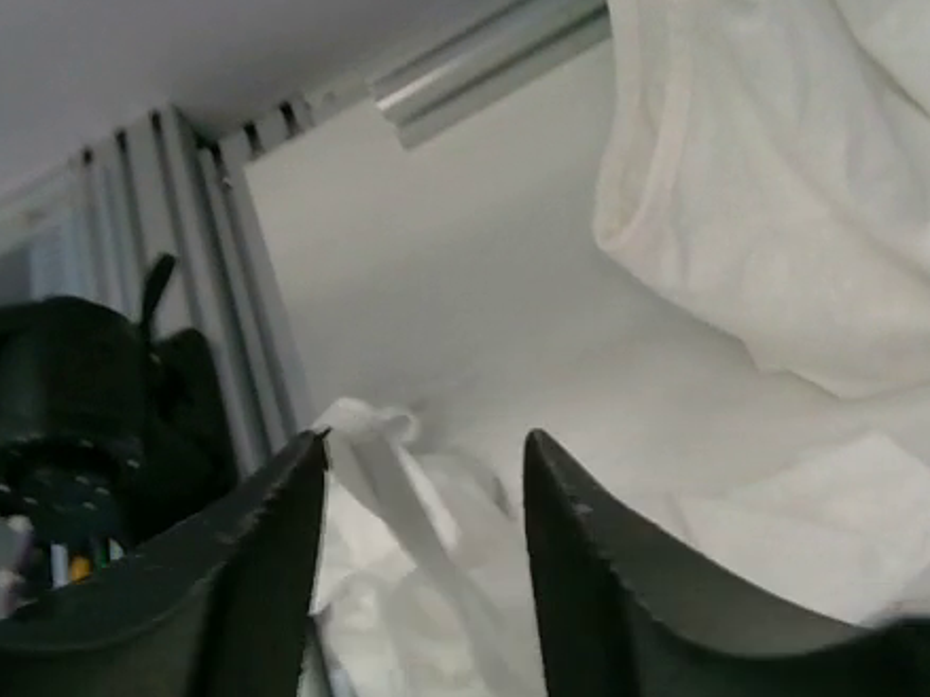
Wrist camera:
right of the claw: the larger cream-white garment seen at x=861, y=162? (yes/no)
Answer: yes
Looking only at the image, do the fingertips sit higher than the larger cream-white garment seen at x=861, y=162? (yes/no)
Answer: no
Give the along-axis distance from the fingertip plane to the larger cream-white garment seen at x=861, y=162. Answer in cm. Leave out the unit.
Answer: 16.1
